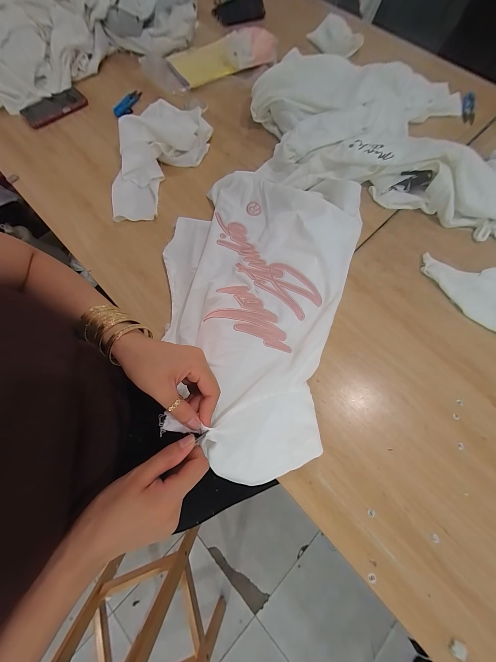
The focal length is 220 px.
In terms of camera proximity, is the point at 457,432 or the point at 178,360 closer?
the point at 178,360

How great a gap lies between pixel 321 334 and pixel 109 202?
0.556 m

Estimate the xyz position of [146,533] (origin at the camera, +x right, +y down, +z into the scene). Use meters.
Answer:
(-0.088, 0.175, 0.192)

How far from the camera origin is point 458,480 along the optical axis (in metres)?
0.342

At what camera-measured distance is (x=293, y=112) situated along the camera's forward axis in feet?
1.739

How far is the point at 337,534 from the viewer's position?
318 mm

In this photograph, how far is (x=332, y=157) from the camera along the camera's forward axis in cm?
50.2

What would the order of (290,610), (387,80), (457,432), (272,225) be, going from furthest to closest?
(290,610) > (387,80) > (272,225) > (457,432)

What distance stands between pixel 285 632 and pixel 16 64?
2.077 metres

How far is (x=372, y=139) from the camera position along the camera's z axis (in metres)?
0.477

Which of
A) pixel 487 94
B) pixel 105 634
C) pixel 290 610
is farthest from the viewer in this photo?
pixel 290 610

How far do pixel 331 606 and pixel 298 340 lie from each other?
46.98 inches

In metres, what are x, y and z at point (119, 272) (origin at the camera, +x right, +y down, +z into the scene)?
(-0.270, -0.121, 0.465)

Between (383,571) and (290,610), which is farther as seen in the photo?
(290,610)

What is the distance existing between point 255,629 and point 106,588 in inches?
24.38

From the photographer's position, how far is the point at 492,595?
30.1cm

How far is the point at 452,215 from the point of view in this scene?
466mm

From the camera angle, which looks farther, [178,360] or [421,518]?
[421,518]

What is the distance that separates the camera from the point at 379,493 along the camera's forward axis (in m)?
0.336

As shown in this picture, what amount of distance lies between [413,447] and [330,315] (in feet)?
0.816

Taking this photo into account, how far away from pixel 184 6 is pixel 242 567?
2005 millimetres

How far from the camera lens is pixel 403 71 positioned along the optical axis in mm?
574

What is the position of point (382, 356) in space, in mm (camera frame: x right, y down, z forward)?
(244, 47, 404)
